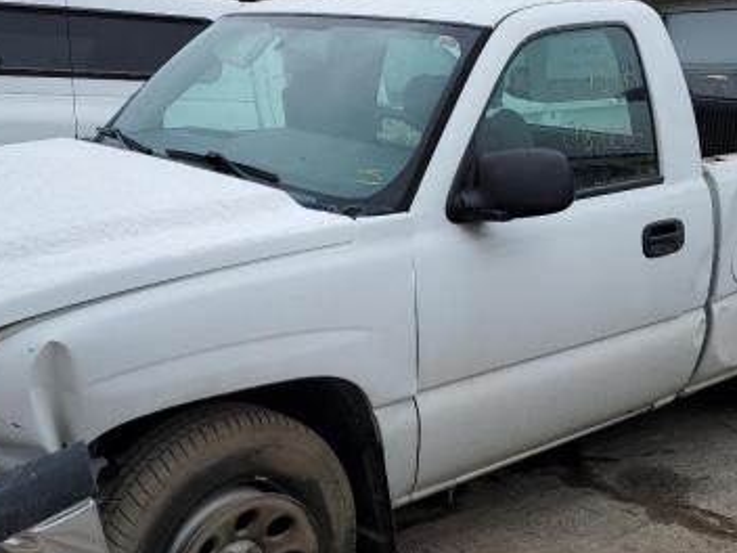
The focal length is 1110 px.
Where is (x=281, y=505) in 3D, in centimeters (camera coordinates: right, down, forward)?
(-23, 61, 295)

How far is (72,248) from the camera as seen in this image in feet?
8.73

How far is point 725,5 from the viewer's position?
34.8 feet

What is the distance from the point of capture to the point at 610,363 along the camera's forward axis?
12.6ft

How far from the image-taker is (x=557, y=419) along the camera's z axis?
3.75 metres

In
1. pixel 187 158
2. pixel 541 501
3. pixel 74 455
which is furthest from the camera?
pixel 541 501

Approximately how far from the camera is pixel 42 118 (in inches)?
257

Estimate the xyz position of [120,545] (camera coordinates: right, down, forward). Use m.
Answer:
(-0.60, 0.65, 2.65)

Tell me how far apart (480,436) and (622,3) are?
170cm

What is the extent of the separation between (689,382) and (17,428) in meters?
2.80

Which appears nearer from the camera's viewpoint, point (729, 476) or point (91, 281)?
point (91, 281)

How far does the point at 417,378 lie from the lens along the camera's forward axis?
3.22 meters

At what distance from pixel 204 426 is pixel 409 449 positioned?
729 millimetres

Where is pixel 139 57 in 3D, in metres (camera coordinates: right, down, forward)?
(-1.49, -1.42, 7.24)

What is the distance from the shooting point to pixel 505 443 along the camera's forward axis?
3.58m

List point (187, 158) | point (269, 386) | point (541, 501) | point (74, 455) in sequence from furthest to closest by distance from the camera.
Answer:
point (541, 501), point (187, 158), point (269, 386), point (74, 455)

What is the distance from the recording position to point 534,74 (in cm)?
366

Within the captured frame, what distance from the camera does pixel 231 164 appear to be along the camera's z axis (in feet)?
11.0

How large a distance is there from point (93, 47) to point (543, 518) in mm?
4411

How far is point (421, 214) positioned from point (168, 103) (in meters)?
1.20

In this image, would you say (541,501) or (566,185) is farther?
(541,501)

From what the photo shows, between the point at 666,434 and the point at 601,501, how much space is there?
0.98 m

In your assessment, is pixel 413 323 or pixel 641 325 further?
pixel 641 325
